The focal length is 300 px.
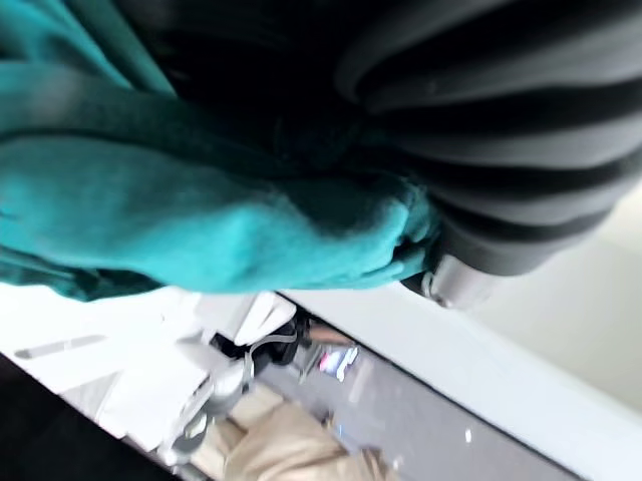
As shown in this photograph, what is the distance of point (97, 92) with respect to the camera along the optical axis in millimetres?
76

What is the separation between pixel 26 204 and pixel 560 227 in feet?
0.390

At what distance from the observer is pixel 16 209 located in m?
0.070

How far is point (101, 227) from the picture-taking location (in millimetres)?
71

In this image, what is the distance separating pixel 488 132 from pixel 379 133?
0.124 ft

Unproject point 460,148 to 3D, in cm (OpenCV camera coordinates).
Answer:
(2.6, -2.0, 6.0)

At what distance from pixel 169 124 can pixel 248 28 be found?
0.114 feet

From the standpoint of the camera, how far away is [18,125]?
6.9cm

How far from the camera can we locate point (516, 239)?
0.071 m

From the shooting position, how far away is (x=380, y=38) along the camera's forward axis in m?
0.054

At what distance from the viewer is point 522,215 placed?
6.3 centimetres

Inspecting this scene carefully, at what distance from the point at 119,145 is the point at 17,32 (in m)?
0.036

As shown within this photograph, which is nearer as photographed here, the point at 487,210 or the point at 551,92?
the point at 551,92

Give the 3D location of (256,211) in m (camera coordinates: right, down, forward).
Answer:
(-0.019, -0.010, 0.077)

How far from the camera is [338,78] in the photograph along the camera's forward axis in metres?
0.068

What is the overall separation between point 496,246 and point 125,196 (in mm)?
89

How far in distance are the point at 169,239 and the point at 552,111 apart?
8.2cm

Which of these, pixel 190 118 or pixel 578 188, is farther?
pixel 190 118

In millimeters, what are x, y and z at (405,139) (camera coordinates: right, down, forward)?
(17, -25, 68)

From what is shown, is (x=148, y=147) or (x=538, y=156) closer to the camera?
(x=538, y=156)

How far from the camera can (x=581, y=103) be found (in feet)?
0.148
